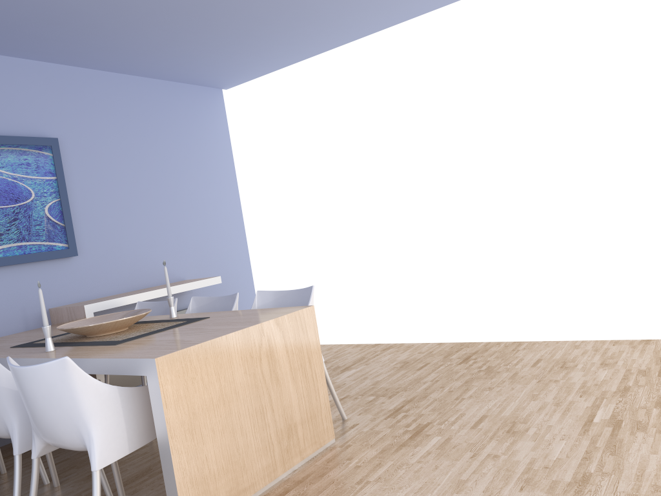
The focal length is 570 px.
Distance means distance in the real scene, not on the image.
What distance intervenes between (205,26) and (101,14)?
75 cm

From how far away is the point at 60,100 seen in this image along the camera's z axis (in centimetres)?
445

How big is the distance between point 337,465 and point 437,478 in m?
0.51

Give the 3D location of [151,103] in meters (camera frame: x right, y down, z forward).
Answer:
(-1.61, -1.30, 5.16)

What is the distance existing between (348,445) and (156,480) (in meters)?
0.96

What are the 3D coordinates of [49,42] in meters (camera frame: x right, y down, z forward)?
(-1.97, -1.44, 4.02)

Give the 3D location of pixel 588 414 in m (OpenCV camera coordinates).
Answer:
(1.26, 0.81, 2.79)

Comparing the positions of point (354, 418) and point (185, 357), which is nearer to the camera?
point (185, 357)

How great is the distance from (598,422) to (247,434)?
5.33 ft

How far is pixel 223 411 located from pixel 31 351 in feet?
3.96

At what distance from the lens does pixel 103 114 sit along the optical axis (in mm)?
4746

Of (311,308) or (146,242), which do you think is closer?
(311,308)

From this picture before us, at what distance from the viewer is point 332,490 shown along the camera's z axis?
2419 millimetres

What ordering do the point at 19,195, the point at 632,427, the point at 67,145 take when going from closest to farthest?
1. the point at 632,427
2. the point at 19,195
3. the point at 67,145

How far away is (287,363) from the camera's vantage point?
8.95 ft

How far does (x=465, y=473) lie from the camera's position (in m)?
2.38

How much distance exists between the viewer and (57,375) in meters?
2.04

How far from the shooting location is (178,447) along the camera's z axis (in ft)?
7.12

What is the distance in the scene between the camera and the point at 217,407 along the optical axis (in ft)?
7.70

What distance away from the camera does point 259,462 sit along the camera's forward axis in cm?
251

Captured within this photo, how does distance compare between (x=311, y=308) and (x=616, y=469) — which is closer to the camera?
(x=616, y=469)

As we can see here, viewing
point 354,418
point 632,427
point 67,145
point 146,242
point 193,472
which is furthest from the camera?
point 146,242

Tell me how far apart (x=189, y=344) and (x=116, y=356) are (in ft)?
0.96
